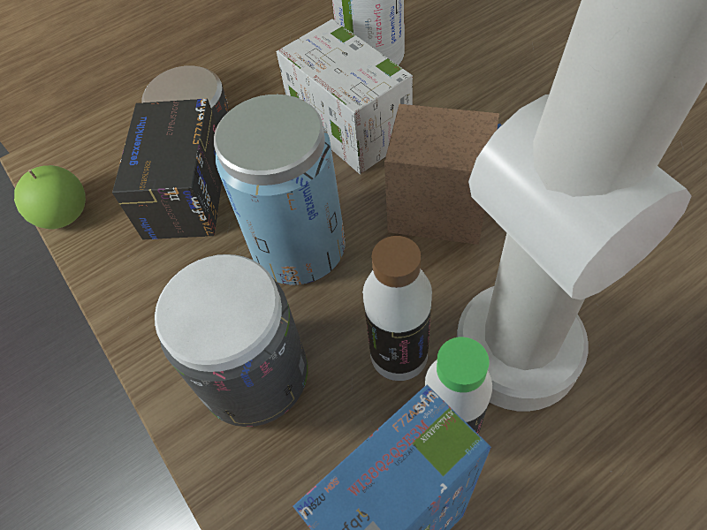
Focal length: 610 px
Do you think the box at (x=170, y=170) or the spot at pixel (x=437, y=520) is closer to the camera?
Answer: The spot at pixel (x=437, y=520)
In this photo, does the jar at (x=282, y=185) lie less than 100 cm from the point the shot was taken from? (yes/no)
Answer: Yes
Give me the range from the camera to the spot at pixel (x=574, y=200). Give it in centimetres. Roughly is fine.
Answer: 28 cm
